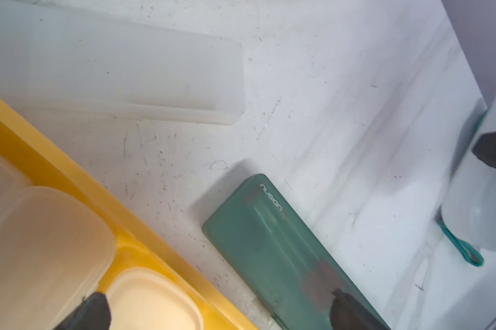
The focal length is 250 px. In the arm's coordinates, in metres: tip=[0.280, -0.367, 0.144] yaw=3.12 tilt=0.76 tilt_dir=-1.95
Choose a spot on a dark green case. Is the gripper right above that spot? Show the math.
Dark green case: pixel (279, 254)
Where the gripper would land: (197, 281)
Gap right in the image ~ 0.080 m
Gap up in the image ~ 0.007 m
Image right, in the arm's axes = (cos(yaw), sin(yaw)) = (cos(3.12), sin(3.12)) = (-1.000, 0.022)
Image up, in the arm's axes = (-sin(yaw), cos(yaw)) = (-0.022, -1.000)
Move = gap right * image right + gap up * image up = 0.080 * (-1.000, 0.022) + 0.007 * (-0.022, -1.000) = (-0.080, -0.005) m
Target = tip + move = (0.280, -0.367) + (-0.080, -0.005) = (0.200, -0.372) m
Distance to move = sqrt((-0.080)**2 + (-0.005)**2) = 0.080 m
Lined up (within 0.02 m)? 0.080 >= 0.02, so no
